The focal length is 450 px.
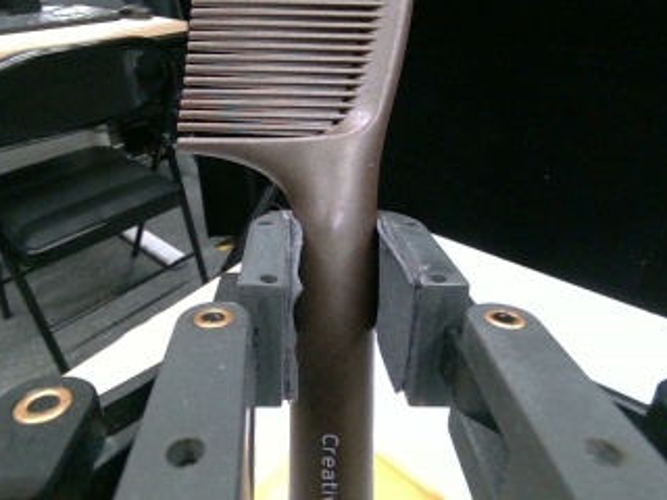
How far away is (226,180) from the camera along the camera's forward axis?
1.457 m

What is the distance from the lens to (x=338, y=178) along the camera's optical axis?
0.098m

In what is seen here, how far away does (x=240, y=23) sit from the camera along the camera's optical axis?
0.098 metres

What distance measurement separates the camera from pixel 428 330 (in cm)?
8.2

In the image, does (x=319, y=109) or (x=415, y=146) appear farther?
(x=415, y=146)

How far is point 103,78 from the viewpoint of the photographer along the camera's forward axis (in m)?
0.841

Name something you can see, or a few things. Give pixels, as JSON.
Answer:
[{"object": "folding chair", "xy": [59, 157]}]

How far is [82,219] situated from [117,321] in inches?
17.44

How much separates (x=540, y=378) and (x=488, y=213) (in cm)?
106.8

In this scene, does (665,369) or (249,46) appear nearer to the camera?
(249,46)

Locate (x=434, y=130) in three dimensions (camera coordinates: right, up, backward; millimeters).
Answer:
(230, 276, -1057)

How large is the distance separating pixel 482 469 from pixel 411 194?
1.131 m

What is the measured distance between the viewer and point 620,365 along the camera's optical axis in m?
0.357

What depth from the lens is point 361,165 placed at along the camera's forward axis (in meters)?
0.100

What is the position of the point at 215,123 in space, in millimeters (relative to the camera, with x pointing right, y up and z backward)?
(-26, 28, -99)

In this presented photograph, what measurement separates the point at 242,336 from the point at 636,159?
991 mm

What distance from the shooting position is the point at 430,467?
280mm

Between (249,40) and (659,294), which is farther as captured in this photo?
(659,294)
